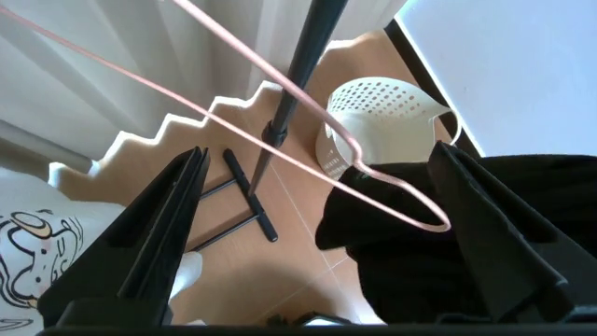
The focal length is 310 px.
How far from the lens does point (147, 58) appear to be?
0.778 m

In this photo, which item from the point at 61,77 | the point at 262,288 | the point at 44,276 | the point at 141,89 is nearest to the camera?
the point at 44,276

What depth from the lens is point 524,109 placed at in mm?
1100

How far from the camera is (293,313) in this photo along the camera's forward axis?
1.132 m

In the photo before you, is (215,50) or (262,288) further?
(262,288)

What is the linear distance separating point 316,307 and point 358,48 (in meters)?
1.159

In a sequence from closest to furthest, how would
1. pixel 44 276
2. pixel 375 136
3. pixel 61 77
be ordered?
pixel 44 276
pixel 61 77
pixel 375 136

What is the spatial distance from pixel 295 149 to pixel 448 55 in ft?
2.443

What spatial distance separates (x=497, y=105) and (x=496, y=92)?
53 millimetres

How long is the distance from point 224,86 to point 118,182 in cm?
52.7

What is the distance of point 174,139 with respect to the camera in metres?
1.187

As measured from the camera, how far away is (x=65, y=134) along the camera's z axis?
2.690 feet

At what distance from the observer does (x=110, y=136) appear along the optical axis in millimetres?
1000

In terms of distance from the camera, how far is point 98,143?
38.30 inches

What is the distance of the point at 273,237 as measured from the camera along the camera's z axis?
1.154m

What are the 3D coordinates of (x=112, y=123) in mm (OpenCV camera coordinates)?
(-556, -127, 919)

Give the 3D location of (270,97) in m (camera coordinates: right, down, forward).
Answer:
(-0.107, -0.292, 1.306)

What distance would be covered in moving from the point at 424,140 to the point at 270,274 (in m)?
0.762

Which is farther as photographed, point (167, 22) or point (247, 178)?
point (247, 178)

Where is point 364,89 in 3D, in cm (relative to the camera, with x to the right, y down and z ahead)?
(24.9, -28.0, 111.5)

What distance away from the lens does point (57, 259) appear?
1.341 ft

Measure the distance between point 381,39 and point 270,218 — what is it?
1.011 metres

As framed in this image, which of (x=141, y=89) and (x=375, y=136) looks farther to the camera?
(x=375, y=136)
